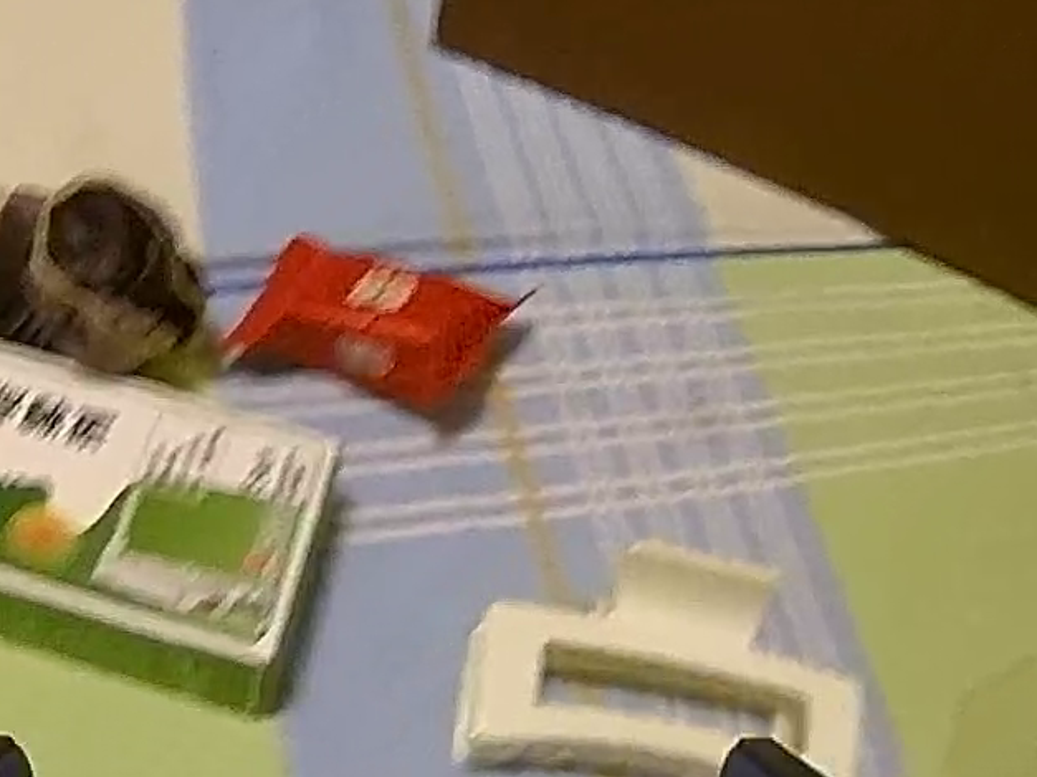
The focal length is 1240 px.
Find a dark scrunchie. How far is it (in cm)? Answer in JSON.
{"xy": [83, 278], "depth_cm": 26.6}
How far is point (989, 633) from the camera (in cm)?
29.9
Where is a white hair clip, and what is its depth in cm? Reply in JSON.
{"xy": [637, 683], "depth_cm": 26.8}
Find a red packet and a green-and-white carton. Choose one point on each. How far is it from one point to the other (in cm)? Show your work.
Red packet: pixel (372, 319), depth ≈ 29.0 cm
Green-and-white carton: pixel (58, 510), depth ≈ 25.0 cm
Gap across the image ≈ 7.8 cm
Depth gap = 29.0 - 25.0 = 4.0 cm
Straight-line distance = sqrt(gap across the image^2 + depth gap^2) = sqrt(7.8^2 + 4.0^2) = 8.8 cm
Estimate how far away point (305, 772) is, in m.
0.260
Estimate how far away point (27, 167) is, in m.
0.330
